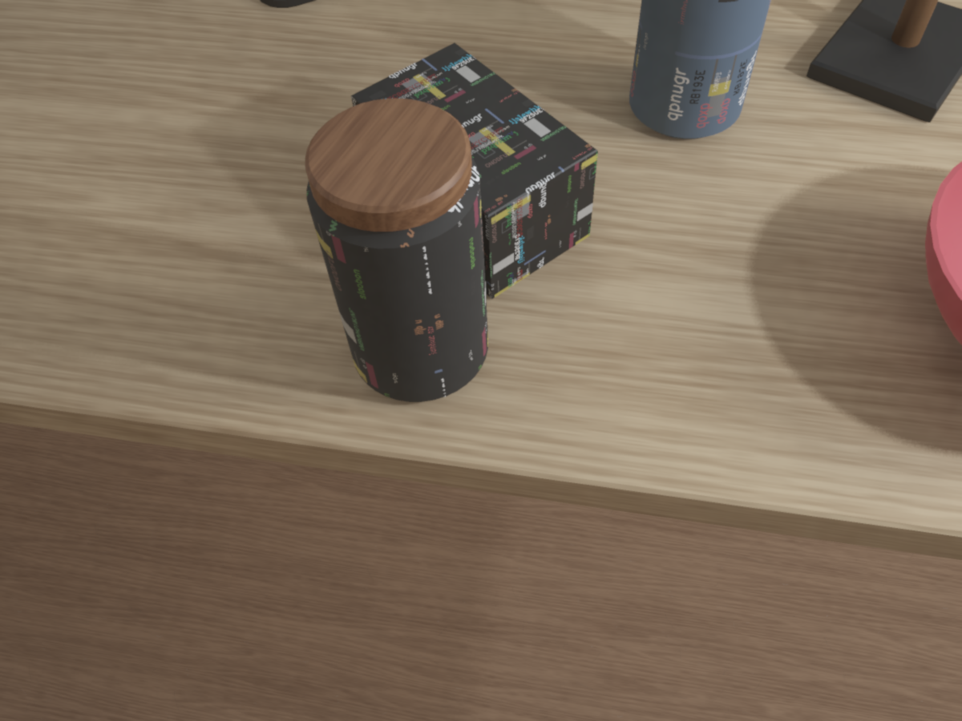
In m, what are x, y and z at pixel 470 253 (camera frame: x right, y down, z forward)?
(-0.005, -0.049, 0.389)

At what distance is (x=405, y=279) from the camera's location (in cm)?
37.4

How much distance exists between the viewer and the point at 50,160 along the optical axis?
0.590 m

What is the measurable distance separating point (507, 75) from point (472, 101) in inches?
5.47

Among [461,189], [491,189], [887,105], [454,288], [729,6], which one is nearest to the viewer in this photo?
[461,189]

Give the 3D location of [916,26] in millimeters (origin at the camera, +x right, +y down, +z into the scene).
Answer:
(302, -232, 586)

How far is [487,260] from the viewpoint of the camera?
47.7 cm

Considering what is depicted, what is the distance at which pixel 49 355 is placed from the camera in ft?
1.620

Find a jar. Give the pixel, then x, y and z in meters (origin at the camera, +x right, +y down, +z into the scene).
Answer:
(402, 244), at (-0.033, -0.049, 0.357)

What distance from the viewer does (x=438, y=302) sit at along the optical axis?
1.292 feet

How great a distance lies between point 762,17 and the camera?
51.1cm

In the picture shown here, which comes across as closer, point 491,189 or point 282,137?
point 491,189

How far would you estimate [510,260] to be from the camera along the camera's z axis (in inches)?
19.23

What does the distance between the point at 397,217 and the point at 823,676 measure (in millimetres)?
1084

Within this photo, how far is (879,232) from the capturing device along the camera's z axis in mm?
522

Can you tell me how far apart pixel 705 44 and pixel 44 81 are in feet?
1.594

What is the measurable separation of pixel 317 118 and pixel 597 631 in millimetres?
877

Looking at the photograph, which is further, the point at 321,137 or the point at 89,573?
the point at 89,573
